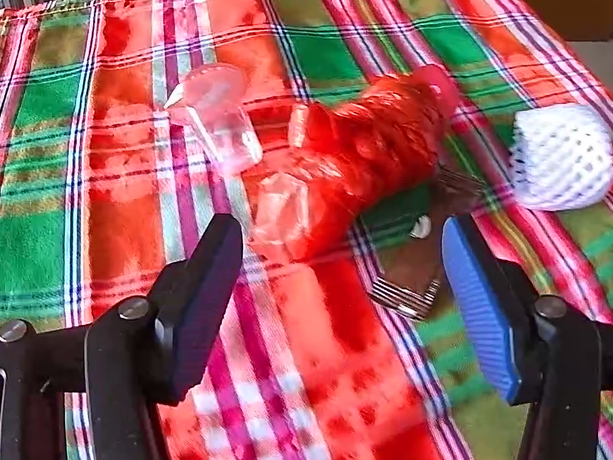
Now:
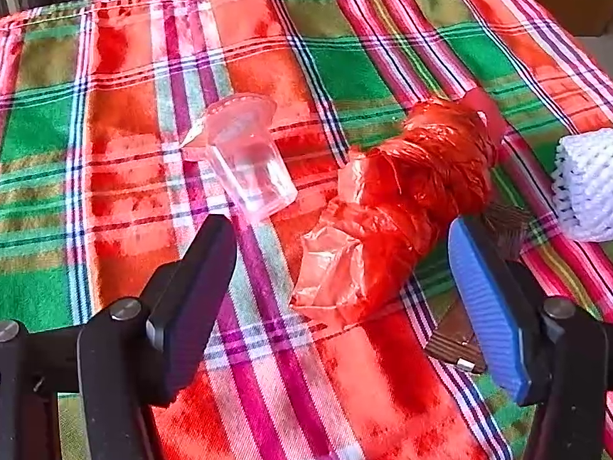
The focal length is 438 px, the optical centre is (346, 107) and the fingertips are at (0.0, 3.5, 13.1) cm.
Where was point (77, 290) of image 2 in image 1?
[71, 228]
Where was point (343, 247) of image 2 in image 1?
[290, 188]
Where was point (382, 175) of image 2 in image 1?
[321, 124]
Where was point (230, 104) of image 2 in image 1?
[206, 72]
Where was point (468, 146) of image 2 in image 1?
[412, 110]
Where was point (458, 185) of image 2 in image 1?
[399, 142]
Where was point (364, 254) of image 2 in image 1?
[308, 196]
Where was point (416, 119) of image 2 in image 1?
[371, 89]
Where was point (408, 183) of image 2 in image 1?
[352, 138]
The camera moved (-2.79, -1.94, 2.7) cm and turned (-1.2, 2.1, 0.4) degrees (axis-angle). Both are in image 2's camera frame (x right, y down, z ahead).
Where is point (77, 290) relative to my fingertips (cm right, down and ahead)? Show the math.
In image 1: (71, 228)
Lens distortion: too large to triangulate
Estimated depth ≈ 14.3 cm
Right of the camera ≈ -11.0 cm
Down from the camera ≈ 7.5 cm
Offset = (right, down, depth) - fingertips = (-11.0, 7.5, 14.3) - (0.0, 3.5, 13.1) = (-11.0, 4.0, 1.2) cm
Between the fingers? no
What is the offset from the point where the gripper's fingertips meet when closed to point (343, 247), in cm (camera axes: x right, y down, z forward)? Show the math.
In image 1: (290, 188)
Lens distortion: small
Corrected for the turn = (290, 188) rotated by (1.2, -2.1, -0.4) degrees = (274, 179)
Disparity in x = 274 - 343 = -69 px
Pixels from centre = 274 - 346 = -72 px
Depth = (focal length × move right - pixels from centre × move ahead) / disparity = (438 × (-2.79) - (-72) × 2.7) / (-69) = (-1222.02 - (-194.4)) / (-69) = -1027.62 / (-69) = 14.9 cm
Right of the camera = (x - centre x) × depth / focal length = (343 - 346) × 14.9 / 438 = -0.1 cm
Down from the camera = (y - centre y) × depth / focal length = (247 - 107) × 14.9 / 438 = 4.8 cm
Offset = (right, down, depth) - fingertips = (-0.1, 4.8, 14.9) - (0.0, 3.5, 13.1) = (-0.1, 1.3, 1.8) cm
Between the fingers? no
